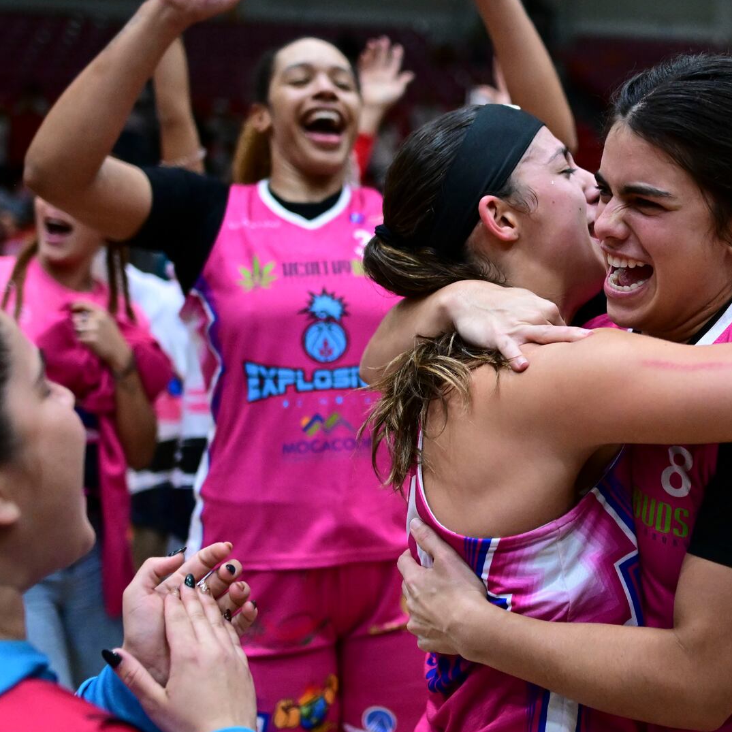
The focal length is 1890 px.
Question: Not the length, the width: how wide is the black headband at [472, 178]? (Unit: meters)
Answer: 0.06

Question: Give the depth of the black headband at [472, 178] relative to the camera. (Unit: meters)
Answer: 2.03

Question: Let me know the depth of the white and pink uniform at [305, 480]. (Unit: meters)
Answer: 2.80

